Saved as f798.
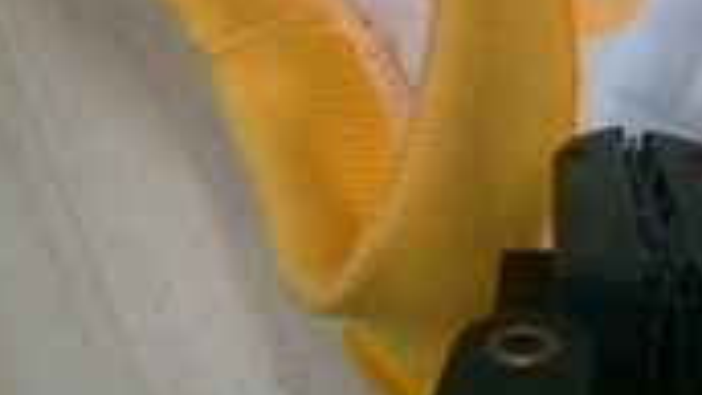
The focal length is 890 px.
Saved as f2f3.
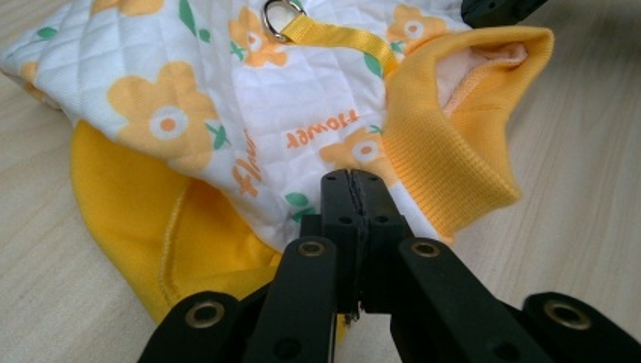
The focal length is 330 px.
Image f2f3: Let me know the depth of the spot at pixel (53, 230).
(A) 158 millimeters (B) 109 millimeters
B
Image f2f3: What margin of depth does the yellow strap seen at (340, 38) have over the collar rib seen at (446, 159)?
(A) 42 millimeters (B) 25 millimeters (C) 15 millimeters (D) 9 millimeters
A
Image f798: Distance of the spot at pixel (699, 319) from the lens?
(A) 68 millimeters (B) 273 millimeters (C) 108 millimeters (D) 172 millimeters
A
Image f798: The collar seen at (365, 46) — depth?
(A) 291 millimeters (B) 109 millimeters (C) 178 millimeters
B
